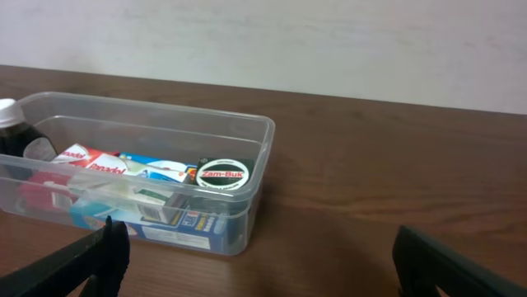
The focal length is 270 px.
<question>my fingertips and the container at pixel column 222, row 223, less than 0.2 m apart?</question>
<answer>Yep</answer>
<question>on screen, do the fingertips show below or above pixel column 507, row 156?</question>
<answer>Below</answer>
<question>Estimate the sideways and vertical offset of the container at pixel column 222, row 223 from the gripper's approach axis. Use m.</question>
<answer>0.035 m to the left, then 0.091 m down</answer>
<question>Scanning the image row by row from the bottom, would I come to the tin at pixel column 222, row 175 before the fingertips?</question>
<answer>Nope</answer>
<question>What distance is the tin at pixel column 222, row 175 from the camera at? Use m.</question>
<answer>0.288 m</answer>
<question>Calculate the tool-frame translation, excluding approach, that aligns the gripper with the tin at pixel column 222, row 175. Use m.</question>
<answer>0.042 m to the left, then 0.076 m down</answer>
